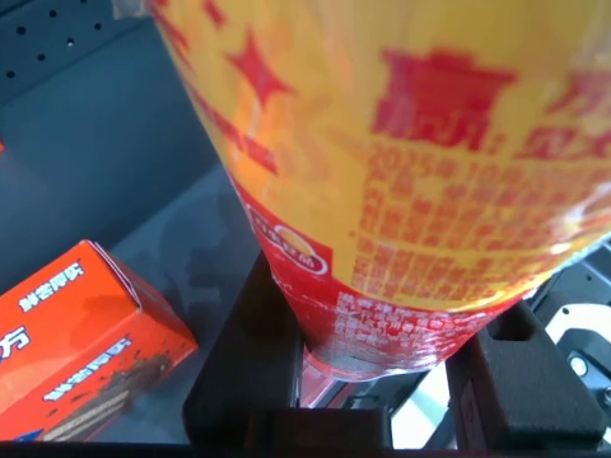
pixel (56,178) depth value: 29.8 cm
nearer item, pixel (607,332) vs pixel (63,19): pixel (63,19)
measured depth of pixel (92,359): 15.6 cm
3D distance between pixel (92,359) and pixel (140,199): 16.2 cm
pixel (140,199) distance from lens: 29.9 cm
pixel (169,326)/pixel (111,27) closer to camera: pixel (169,326)
